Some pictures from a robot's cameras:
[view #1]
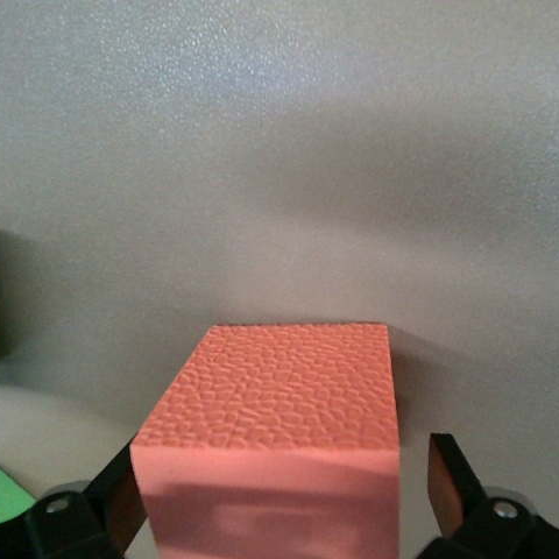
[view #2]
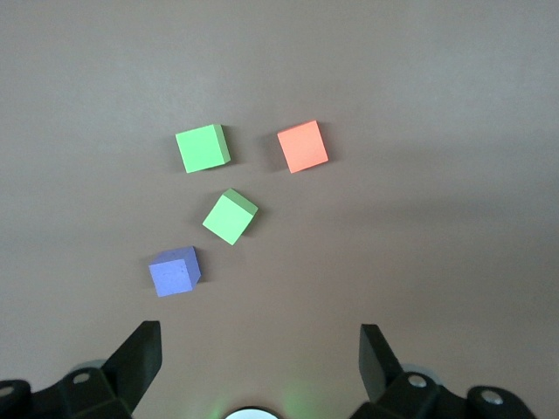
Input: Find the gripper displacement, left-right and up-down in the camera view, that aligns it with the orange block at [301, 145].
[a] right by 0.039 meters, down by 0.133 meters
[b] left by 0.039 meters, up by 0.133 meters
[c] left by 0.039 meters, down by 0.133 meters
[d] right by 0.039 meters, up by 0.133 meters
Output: d
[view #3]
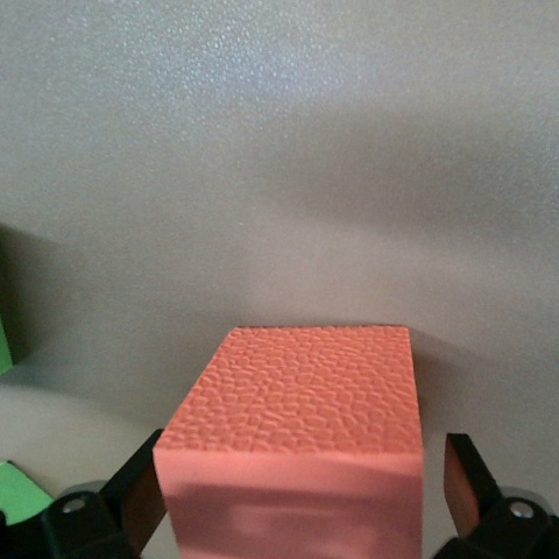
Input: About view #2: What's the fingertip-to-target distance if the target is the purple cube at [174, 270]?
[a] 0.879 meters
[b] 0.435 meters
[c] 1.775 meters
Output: b
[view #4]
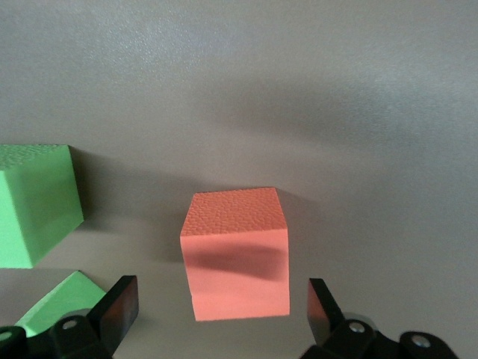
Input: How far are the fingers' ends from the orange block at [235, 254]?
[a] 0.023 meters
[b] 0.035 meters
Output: a
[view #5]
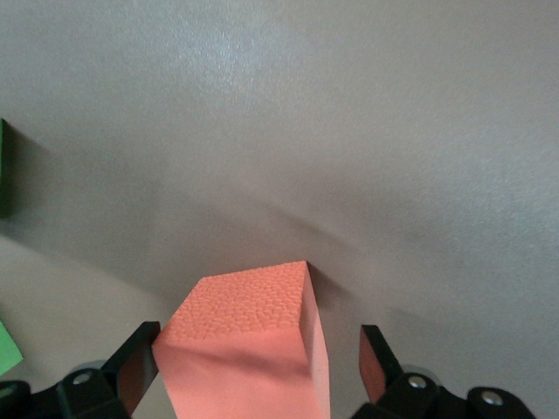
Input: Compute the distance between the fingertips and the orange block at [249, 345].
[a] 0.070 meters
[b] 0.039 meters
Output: b
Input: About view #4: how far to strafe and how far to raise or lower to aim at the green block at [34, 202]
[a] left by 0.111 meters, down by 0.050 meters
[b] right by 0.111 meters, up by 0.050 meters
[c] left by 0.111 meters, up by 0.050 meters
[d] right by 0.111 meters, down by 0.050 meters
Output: c
